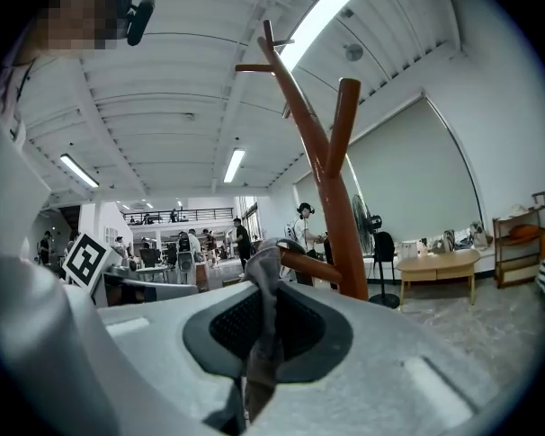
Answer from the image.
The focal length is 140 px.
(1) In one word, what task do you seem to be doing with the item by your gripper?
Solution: Hanging
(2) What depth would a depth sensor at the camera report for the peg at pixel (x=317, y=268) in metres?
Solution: 0.13
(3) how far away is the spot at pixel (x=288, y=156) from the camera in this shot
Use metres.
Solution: 3.00
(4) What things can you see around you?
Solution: I can see a brown branched stand, a dark grey item by the gripper, a black-and-white square marker, a wooden table, a fan, a shelf, ceiling lights and several people.
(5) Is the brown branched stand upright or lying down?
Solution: Standing upright
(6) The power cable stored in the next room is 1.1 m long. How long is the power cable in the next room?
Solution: The power cable in the next room is 1.1 m long.
